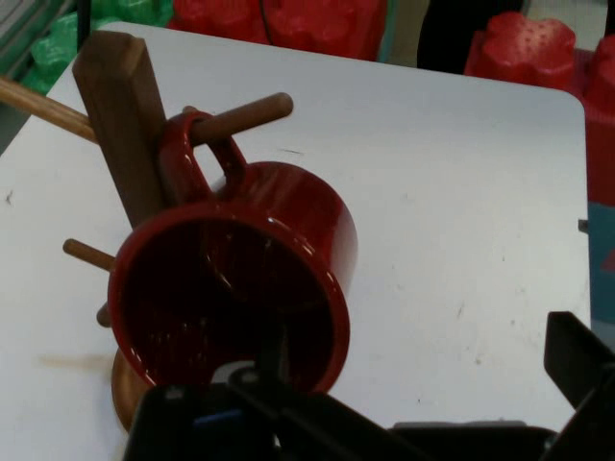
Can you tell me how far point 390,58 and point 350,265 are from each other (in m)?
1.087

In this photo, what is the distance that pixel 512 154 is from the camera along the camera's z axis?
0.619 m

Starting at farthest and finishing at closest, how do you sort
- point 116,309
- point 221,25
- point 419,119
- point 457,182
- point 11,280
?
point 221,25 > point 419,119 > point 457,182 > point 11,280 > point 116,309

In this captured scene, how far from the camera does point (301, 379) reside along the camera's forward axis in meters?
0.253

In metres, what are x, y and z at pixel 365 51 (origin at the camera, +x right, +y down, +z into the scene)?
(0.088, -0.274, 0.895)

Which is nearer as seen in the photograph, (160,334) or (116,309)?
(116,309)

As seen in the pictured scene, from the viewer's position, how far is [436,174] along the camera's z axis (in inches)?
23.73

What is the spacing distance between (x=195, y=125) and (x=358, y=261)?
32.2 cm

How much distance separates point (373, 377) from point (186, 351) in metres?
0.234

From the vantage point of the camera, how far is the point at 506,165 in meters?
0.609

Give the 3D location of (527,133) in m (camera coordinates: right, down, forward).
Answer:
(0.238, -0.106, 0.638)

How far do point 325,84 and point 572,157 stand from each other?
11.21 inches

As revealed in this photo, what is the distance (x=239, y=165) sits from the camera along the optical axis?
273 millimetres

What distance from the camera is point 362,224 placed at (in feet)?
1.849

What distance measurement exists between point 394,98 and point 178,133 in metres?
0.478

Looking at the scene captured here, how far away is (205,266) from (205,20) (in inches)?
24.04

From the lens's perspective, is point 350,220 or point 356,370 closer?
point 350,220

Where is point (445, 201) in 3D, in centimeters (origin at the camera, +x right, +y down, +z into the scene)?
(13.7, -2.9, 58.1)

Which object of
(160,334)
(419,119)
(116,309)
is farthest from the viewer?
(419,119)

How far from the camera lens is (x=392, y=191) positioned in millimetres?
589

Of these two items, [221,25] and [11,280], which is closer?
[11,280]

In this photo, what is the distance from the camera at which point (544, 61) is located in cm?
76.4

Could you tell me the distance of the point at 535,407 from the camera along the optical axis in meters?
0.455
